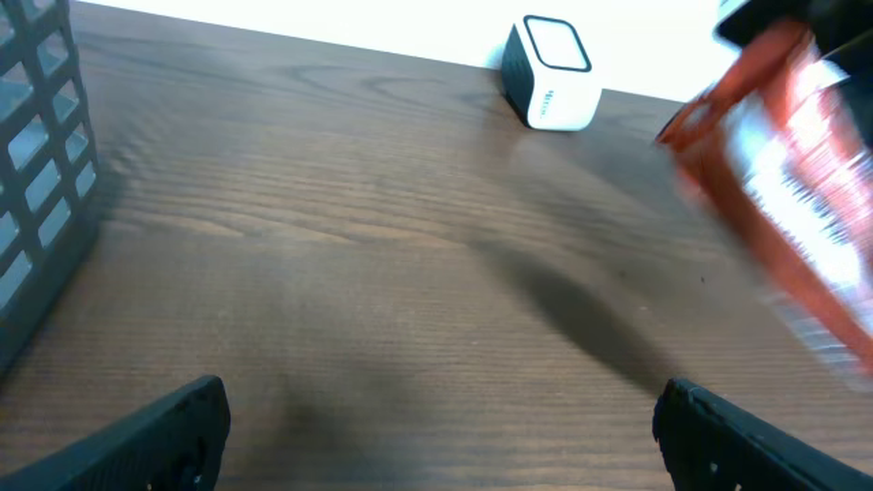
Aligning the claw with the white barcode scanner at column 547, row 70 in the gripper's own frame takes 11.3 cm to the right and 3.5 cm up.
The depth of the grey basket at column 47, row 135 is 19.4 cm.
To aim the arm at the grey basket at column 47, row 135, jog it 17.4 cm to the left and 3.1 cm up.
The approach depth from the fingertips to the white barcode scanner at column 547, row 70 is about 43.0 cm.
